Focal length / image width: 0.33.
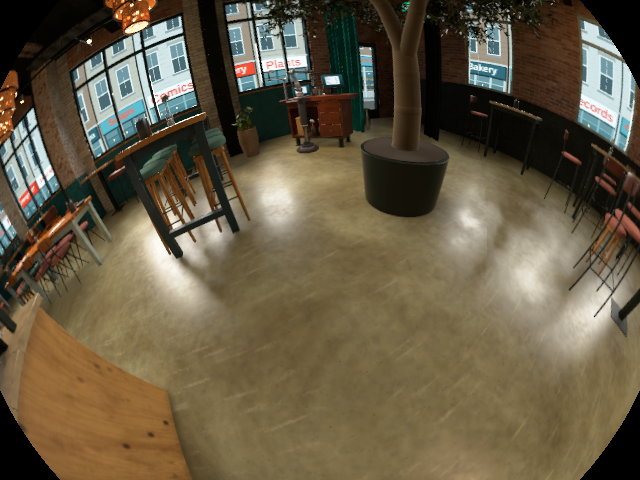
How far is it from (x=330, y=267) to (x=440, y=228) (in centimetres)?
97.5

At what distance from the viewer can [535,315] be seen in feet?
2.688

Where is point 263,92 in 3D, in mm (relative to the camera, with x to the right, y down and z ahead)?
(-1201, -3135, 3670)

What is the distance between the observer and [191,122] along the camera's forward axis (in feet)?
3.637

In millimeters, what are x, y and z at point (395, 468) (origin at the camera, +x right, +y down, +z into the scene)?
(316, 955, 476)

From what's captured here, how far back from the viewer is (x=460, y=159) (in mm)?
2702

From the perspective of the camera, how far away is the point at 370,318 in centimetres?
108.3

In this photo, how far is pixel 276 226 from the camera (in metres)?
1.804

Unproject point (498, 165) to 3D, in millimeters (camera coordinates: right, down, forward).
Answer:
(3017, -1259, 2556)

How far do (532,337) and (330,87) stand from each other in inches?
149.99

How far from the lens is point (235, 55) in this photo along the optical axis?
7.200 m

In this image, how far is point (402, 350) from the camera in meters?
0.916

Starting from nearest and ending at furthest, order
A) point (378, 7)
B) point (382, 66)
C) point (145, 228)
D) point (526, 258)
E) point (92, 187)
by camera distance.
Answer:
point (378, 7) → point (526, 258) → point (145, 228) → point (92, 187) → point (382, 66)

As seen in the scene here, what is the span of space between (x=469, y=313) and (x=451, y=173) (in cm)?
204.2

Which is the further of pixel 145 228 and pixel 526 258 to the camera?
pixel 145 228

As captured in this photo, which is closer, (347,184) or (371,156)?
(371,156)

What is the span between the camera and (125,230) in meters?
2.240

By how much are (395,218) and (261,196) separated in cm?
142.6

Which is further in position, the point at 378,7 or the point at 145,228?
the point at 145,228

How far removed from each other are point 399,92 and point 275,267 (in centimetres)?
160.9

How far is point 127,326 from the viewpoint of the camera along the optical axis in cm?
108.5

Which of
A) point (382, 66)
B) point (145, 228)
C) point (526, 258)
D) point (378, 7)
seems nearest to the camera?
point (378, 7)

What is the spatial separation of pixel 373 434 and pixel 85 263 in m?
3.958
